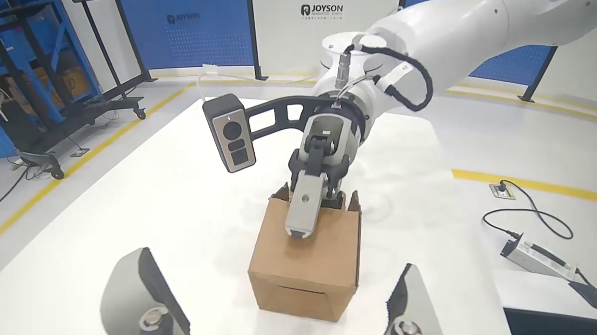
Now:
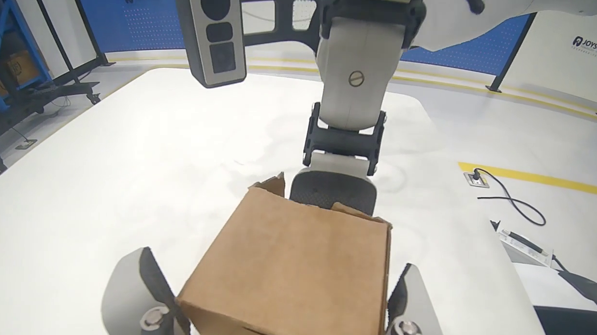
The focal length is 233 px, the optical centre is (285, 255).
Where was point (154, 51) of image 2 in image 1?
[193, 68]
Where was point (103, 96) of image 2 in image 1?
[148, 111]
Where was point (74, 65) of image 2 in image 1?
[121, 81]
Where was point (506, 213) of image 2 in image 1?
[531, 225]
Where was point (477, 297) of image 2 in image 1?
[448, 285]
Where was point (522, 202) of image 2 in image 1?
[549, 215]
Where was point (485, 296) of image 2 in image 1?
[454, 285]
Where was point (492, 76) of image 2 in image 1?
[525, 86]
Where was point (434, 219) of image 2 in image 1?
[423, 227]
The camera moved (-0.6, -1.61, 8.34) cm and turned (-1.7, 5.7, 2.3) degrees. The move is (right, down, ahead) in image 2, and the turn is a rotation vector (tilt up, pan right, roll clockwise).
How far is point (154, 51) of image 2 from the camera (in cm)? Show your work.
Match in image 1: (193, 68)
Lens distortion: too large to triangulate
Estimated depth ≈ 243.8 cm
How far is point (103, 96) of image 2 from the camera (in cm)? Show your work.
Match in image 1: (148, 111)
Lens distortion: too large to triangulate
Estimated depth ≈ 195.8 cm
